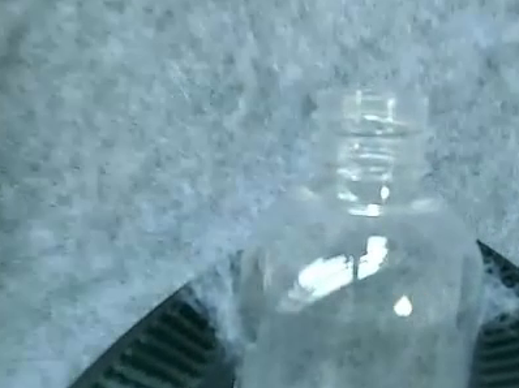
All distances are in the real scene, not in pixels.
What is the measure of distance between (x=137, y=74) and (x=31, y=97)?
0.026 meters

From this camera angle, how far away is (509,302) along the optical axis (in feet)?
0.332

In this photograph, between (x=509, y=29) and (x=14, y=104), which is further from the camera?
(x=14, y=104)

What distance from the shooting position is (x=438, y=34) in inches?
4.62

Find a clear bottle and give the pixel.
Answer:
[360,240]

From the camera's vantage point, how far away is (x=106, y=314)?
0.146 meters

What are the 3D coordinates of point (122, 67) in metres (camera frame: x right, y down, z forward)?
(-0.030, -0.028, 0.134)

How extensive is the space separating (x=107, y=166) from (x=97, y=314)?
0.036 metres

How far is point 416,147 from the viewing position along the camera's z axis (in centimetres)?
12.1

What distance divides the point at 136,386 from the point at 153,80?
0.068 metres

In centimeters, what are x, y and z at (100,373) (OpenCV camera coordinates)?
(-2.5, 2.8, 9.4)

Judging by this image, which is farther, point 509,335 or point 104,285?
point 104,285

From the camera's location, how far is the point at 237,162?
0.132m

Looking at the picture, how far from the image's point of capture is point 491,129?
0.118m

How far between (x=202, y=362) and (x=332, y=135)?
2.14 inches

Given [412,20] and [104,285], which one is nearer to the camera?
[412,20]

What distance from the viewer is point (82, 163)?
0.459ft

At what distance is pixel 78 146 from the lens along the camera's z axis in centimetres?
13.9
